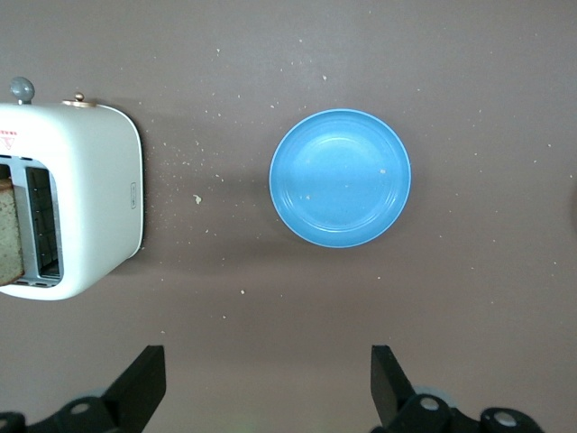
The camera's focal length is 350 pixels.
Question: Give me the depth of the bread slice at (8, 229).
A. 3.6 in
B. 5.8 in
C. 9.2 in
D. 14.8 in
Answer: D

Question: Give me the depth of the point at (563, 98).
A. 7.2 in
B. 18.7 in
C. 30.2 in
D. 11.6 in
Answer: B

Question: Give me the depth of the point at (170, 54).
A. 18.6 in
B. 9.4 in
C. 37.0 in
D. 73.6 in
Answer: A

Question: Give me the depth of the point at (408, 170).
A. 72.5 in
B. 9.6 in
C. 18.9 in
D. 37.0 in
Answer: C

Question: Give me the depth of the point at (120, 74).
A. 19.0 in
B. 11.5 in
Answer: A

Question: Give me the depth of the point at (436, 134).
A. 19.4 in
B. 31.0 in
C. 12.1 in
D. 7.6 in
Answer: A

